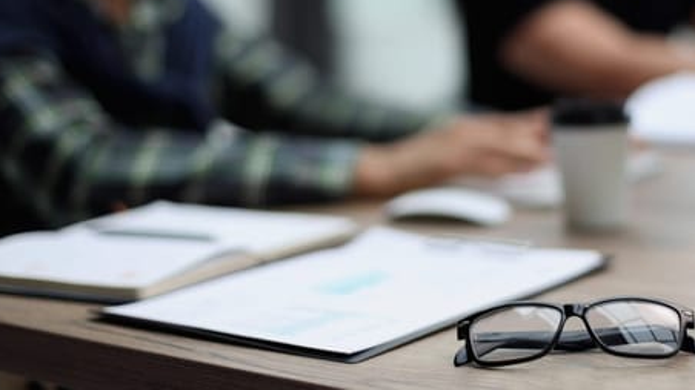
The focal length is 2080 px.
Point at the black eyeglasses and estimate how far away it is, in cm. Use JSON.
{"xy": [598, 321], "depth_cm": 127.5}
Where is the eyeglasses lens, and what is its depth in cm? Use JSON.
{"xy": [635, 327], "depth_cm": 126.8}
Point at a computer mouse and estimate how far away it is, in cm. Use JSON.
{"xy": [451, 206], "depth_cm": 169.2}
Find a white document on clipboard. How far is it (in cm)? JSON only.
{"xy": [362, 292], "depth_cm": 140.4}
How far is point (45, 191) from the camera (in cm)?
176.7
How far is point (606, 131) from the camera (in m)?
1.633
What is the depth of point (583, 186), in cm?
164.5
